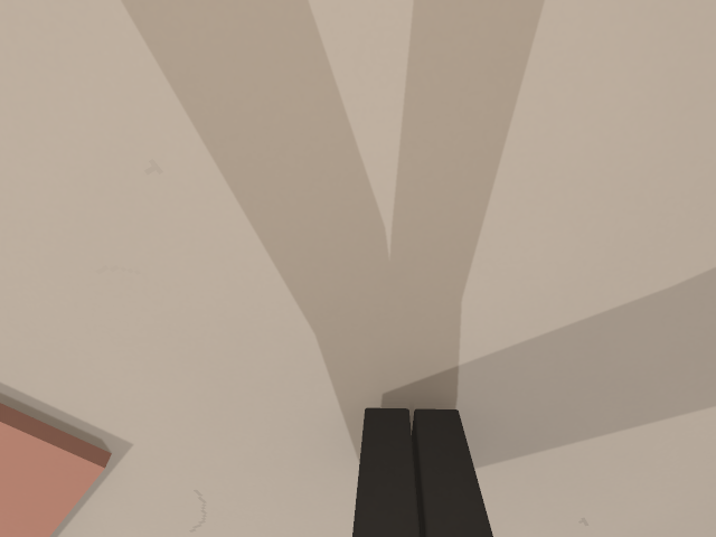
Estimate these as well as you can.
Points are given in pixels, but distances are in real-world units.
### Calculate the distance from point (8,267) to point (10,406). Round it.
About 3 cm

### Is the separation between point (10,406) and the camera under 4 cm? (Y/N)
N

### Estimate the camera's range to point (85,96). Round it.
About 7 cm

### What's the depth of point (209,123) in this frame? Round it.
About 7 cm

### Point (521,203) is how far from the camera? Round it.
About 8 cm

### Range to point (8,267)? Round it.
About 8 cm

